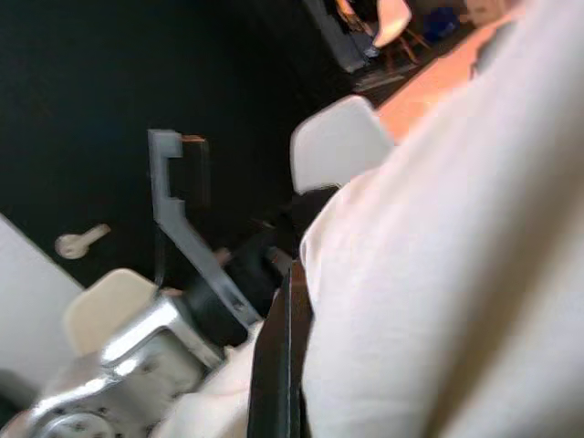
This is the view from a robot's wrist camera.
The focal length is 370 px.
**Work out which of pixel (224,304) and pixel (257,350) is closer to the camera.**
Pixel (257,350)

**Looking at this photo, what's the depth of pixel (120,373)? A rough figure will do.**
179 millimeters

**Estimate the camera's range to pixel (502,270). A rough figure will do.**
57 millimeters

